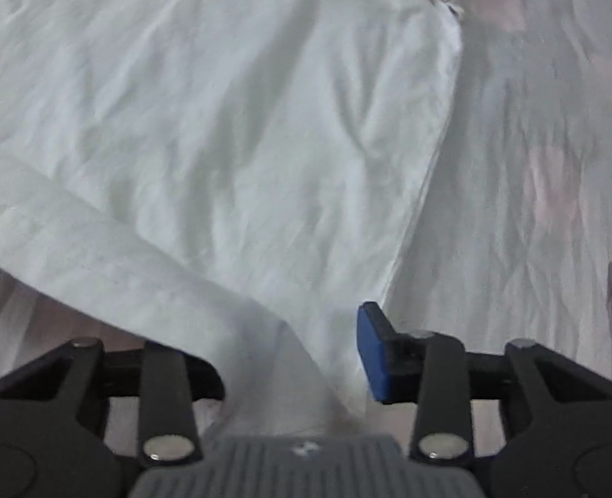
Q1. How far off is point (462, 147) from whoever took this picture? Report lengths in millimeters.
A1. 278 millimeters

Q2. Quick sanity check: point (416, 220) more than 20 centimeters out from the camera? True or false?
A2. true

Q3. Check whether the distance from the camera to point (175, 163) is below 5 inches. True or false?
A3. false

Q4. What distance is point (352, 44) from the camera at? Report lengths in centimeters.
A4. 27.9 centimeters

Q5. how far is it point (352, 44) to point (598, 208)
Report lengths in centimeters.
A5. 21.6 centimeters

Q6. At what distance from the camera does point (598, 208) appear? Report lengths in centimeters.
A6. 29.9 centimeters

